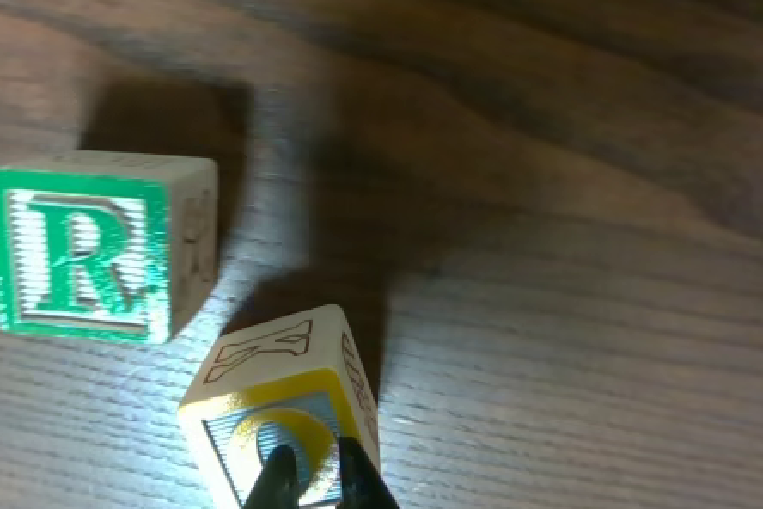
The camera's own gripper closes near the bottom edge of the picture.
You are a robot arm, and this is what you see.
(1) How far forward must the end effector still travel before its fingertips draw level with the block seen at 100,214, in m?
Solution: 0.011 meters
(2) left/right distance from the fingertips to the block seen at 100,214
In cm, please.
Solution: left: 3.1 centimeters
